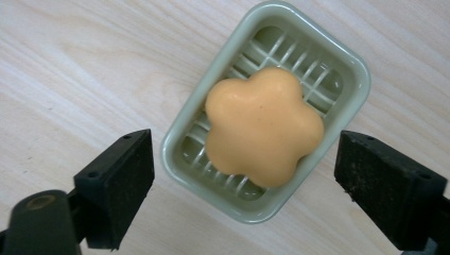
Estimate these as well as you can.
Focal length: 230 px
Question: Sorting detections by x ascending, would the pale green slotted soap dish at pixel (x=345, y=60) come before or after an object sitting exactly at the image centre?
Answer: after

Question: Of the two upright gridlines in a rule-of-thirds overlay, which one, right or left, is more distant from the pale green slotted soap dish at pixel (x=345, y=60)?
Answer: left

